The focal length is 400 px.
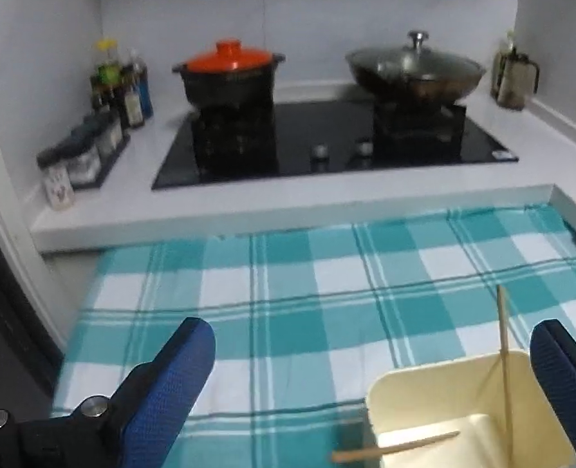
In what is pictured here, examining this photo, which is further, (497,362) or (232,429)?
(232,429)

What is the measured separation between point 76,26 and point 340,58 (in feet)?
2.43

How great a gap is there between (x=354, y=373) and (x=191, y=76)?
642 mm

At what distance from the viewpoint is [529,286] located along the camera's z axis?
516 millimetres

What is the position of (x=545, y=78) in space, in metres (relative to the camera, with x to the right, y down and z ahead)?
(0.708, -0.440, 0.883)

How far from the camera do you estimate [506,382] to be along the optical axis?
0.31 metres

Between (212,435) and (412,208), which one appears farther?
(412,208)

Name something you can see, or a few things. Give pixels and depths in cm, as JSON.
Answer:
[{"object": "lidded wok", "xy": [416, 69], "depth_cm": 72.8}, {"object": "teal checked cloth", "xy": [309, 300], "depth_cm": 54.6}, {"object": "stove", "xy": [329, 146], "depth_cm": 80.5}, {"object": "orange-lidded pot", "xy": [229, 69], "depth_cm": 73.4}]

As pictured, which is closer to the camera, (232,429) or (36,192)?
(232,429)

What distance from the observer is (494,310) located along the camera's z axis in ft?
1.61

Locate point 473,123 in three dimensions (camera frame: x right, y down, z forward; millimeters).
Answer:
(456, -278, 886)

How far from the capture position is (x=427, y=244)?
2.040ft

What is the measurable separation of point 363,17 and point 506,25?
0.47 metres

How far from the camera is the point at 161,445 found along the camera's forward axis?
8.5 centimetres

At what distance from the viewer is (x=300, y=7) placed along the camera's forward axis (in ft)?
3.15

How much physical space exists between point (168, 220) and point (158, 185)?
0.11 metres

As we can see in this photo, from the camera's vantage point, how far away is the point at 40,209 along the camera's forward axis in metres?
0.68

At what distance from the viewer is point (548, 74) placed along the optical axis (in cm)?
86.3
